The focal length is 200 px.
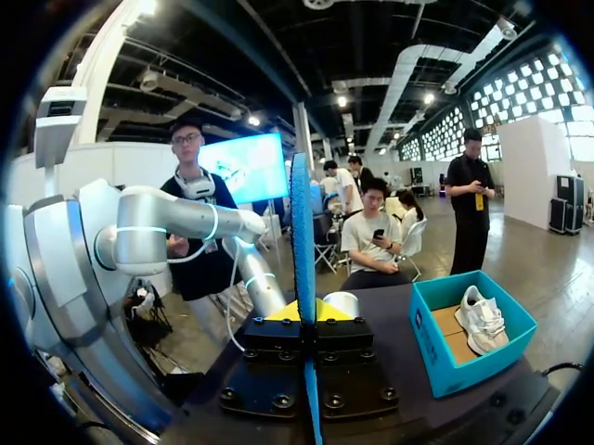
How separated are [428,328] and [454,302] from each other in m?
0.283

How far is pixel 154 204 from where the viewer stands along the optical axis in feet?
0.964

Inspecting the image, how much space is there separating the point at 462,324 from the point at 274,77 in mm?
5506

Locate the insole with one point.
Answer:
(302, 233)

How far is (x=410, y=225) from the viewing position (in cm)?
189.9

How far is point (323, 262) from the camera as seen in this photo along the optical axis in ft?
10.247

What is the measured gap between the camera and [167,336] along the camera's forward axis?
149.0cm

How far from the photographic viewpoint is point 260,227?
0.656 metres

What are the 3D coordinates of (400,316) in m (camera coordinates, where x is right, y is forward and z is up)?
(0.331, 0.611, -0.326)

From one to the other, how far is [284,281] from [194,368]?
180.4 centimetres

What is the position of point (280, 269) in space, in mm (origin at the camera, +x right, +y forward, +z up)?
(-500, 3234, -700)

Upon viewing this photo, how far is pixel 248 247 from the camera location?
62.9 cm

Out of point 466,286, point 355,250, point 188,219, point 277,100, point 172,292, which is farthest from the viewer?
point 277,100

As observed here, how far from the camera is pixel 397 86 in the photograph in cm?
385.5

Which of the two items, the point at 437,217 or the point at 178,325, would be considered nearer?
the point at 178,325

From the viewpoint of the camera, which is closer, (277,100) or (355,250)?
(355,250)

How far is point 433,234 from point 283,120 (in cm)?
569.3

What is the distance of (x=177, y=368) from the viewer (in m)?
1.076
